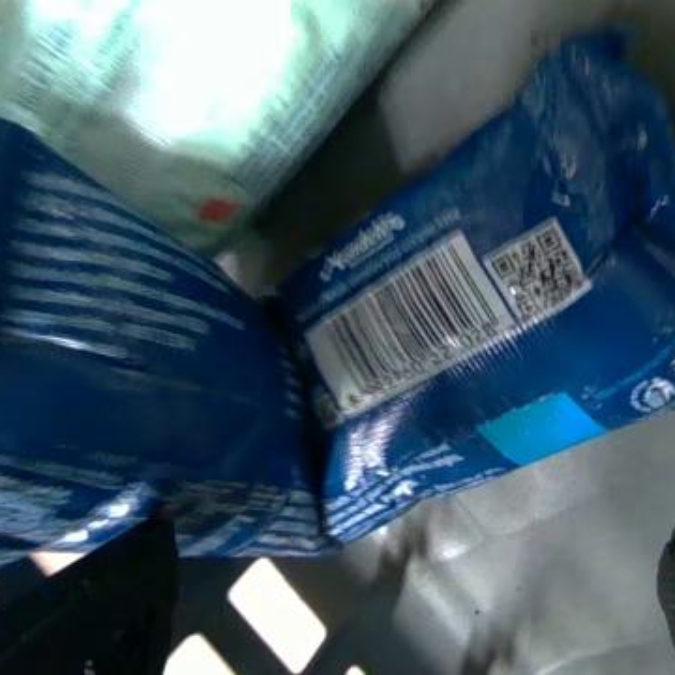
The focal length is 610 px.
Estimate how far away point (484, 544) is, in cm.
14.0
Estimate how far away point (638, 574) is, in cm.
12.9
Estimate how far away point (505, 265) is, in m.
0.09
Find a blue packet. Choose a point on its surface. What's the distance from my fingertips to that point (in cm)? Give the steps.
Where the fingertips would meet: pixel (408, 554), depth ≈ 9.5 cm
Blue packet: pixel (533, 308), depth ≈ 9.1 cm
Forward = object depth − fingertip depth = 9.1 − 9.5 = -0.4 cm
Right of the fingertips ≈ 1.9 cm
Down from the fingertips ≈ -3.8 cm
Straight-line distance = √(forward² + right² + down²) = √((-0.4)² + 1.9² + (-3.8)²) = 4.3 cm
